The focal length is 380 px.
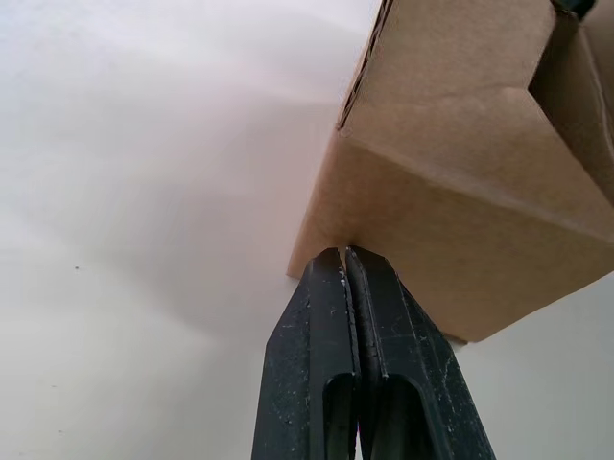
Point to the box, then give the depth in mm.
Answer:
[471, 181], 73 mm

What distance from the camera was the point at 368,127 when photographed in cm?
7.2

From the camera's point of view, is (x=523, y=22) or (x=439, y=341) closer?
(x=439, y=341)

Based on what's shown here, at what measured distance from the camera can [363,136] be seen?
0.071 meters

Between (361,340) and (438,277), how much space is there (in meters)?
0.042

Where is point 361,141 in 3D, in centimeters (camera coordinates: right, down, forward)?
(1.0, -1.7, 7.1)

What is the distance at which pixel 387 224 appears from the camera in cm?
8.6

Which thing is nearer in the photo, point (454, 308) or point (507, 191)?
point (507, 191)

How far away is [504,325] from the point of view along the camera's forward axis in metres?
0.107

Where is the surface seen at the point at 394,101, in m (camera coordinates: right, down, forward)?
(0.017, -0.025, 0.074)

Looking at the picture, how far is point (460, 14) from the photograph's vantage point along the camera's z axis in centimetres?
8.4

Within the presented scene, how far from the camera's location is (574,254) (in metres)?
0.080

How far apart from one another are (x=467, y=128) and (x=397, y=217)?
23 mm

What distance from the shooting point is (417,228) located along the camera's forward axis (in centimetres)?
8.5

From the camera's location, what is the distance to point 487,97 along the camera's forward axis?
0.260 ft

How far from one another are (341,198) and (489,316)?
5.9cm

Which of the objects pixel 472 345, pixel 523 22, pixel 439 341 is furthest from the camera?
pixel 472 345

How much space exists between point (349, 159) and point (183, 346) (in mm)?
66
